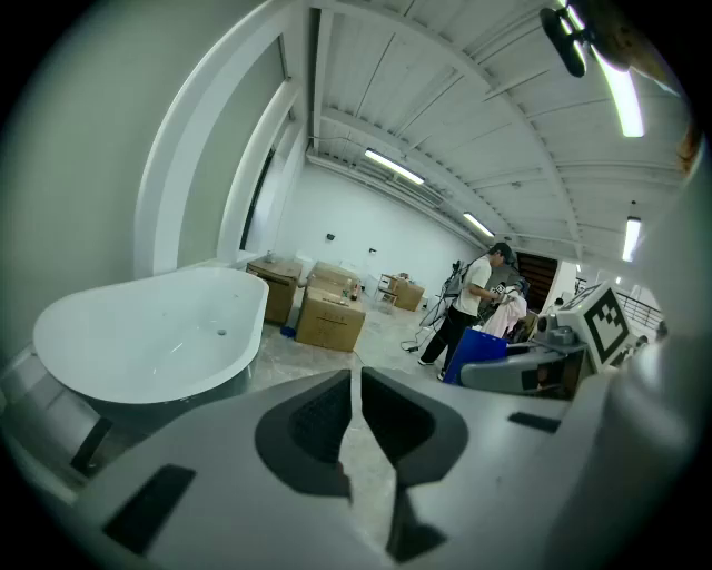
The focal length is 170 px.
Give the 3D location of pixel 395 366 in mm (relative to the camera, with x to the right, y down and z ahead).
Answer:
(421, 851, 1671)

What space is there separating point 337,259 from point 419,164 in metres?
2.76

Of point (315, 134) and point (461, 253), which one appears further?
point (461, 253)

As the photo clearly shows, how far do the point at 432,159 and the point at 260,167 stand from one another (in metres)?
2.73

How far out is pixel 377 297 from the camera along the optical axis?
375.9cm

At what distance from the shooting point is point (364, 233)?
4.13 metres

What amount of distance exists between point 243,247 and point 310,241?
183.7 centimetres

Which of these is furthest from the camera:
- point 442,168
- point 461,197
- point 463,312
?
point 461,197

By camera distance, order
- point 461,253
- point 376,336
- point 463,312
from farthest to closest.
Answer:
point 461,253
point 376,336
point 463,312

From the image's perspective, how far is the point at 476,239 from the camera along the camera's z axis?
15.045ft

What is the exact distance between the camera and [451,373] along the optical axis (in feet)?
0.48

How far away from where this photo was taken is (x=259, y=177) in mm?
1966

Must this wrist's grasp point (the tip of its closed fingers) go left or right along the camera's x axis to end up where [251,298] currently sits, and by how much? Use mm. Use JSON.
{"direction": "left", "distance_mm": 787}

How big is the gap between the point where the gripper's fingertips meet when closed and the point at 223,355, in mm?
1225

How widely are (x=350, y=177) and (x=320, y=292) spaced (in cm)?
330.2

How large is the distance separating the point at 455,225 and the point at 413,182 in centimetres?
184.0

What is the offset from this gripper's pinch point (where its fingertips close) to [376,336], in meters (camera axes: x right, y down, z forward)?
(0.269, 0.616, 2.090)

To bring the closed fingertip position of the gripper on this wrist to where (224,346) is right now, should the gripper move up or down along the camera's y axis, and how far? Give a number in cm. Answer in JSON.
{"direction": "down", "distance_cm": 35.7}

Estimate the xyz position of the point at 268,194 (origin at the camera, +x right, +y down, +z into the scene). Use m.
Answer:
(-1.263, -1.346, 2.102)

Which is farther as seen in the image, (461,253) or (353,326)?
(461,253)

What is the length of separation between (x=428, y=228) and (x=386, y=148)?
2.63 meters

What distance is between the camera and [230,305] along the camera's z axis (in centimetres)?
113.3

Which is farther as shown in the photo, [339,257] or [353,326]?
[339,257]

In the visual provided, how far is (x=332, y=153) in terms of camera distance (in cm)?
322.7

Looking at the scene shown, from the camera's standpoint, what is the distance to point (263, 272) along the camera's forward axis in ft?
4.59

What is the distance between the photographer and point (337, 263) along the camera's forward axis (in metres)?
4.21

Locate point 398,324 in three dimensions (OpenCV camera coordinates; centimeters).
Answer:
(77.2, 67.7, 294.4)
